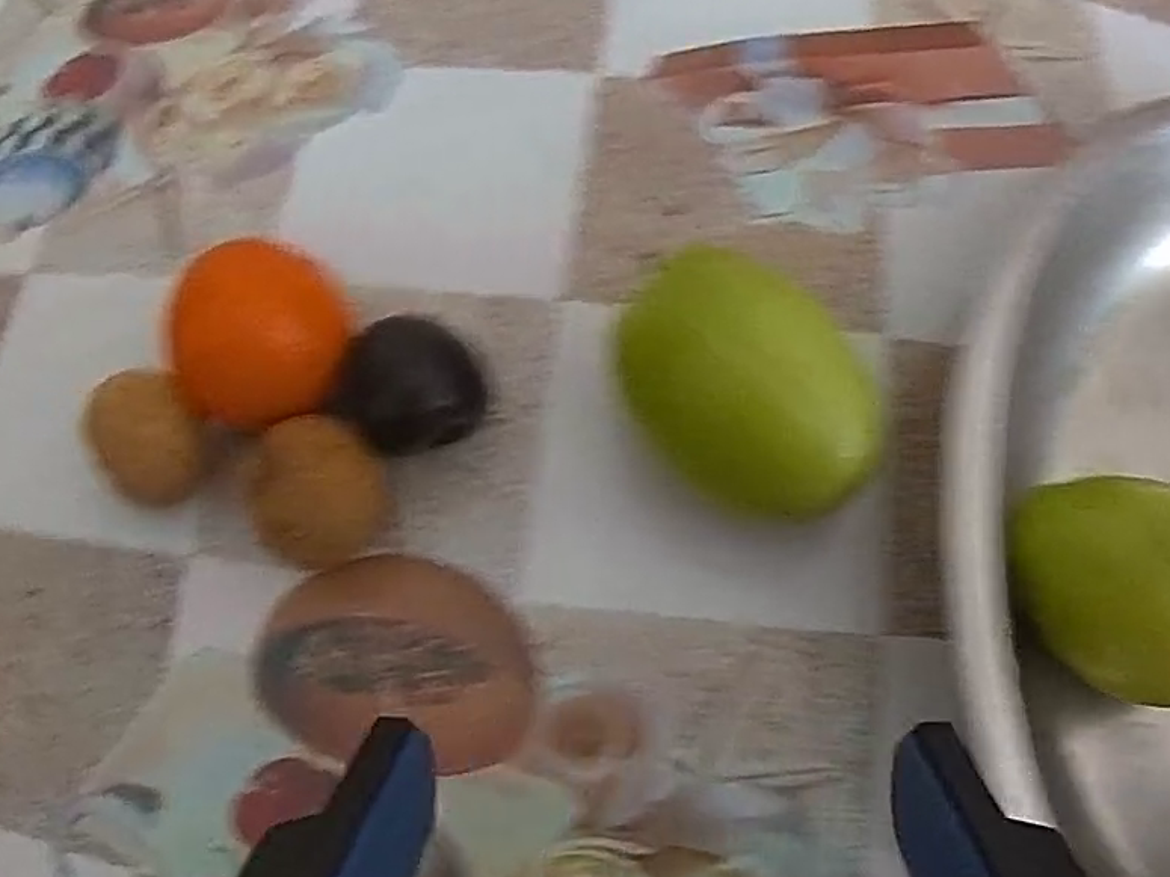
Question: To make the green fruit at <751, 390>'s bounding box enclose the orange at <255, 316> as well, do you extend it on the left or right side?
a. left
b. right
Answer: a

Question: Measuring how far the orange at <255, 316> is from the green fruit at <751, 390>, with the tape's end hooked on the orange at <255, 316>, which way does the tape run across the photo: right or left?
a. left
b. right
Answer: b

